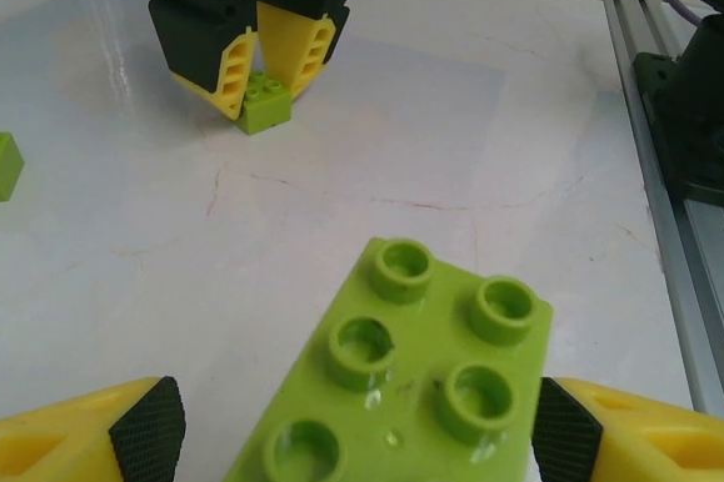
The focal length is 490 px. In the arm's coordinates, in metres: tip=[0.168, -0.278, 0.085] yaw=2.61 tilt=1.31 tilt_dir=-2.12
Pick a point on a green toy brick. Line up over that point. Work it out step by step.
Green toy brick: pixel (400, 415)
Going straight down, the gripper lands at: (357, 403)
Gap right in the picture ≈ 0.003 m
Gap up in the picture ≈ -0.015 m
Picture right, in the arm's axes = (cos(yaw), sin(yaw)) = (cos(2.61), sin(2.61)) = (-0.862, 0.507)
Picture up, in the arm's axes = (-sin(yaw), cos(yaw)) = (-0.507, -0.862)
Move = gap right × picture right + gap up × picture up = 0.003 × (-0.862, 0.507) + (-0.015) × (-0.507, -0.862) = (0.005, 0.014) m
Target = tip + move = (0.168, -0.278) + (0.005, 0.014) = (0.173, -0.264) m
Length of the move = √(0.005² + 0.014²) = 0.015 m
Already lined up (within 0.02 m)? 0.015 < 0.02, so yes
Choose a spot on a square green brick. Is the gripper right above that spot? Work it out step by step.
Square green brick: pixel (266, 109)
Going straight down, the gripper lands at: (357, 403)
Gap right in the picture ≈ -0.048 m
Gap up in the picture ≈ 0.213 m
Picture right, in the arm's axes = (cos(yaw), sin(yaw)) = (cos(2.61), sin(2.61)) = (-0.862, 0.507)
Picture up, in the arm's axes = (-sin(yaw), cos(yaw)) = (-0.507, -0.862)
Move = gap right × picture right + gap up × picture up = -0.048 × (-0.862, 0.507) + 0.213 × (-0.507, -0.862) = (-0.067, -0.208) m
Target = tip + move = (0.168, -0.278) + (-0.067, -0.208) = (0.101, -0.486) m
Length of the move = √((-0.067)² + (-0.208)²) = 0.219 m
Lined up (within 0.02 m)? 0.219 ≥ 0.02, so no
